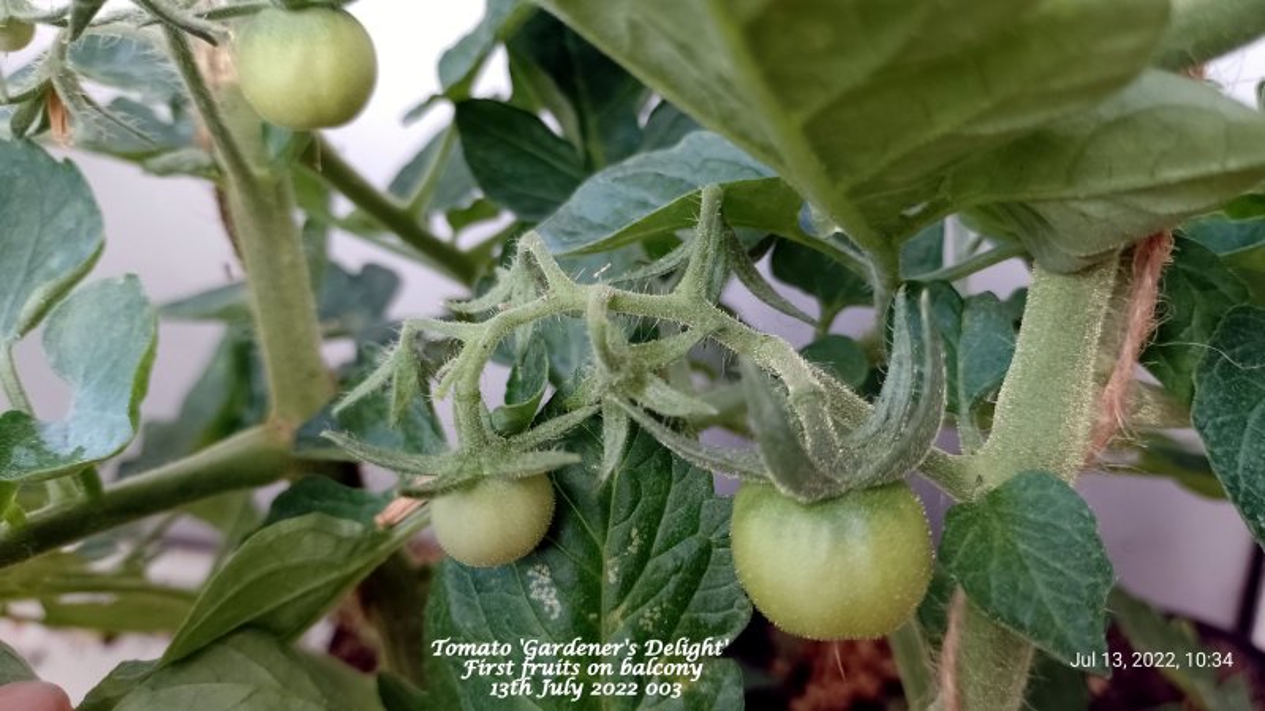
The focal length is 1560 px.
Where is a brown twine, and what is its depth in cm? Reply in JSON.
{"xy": [1131, 337], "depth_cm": 17.8}
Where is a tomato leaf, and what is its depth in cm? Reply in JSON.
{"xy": [286, 579], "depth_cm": 22.0}
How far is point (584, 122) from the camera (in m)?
0.271
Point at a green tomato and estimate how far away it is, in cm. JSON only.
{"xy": [832, 560], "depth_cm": 15.5}
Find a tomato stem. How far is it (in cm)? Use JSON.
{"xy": [264, 250], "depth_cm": 25.3}
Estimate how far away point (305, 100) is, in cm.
19.7
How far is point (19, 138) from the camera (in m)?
0.214
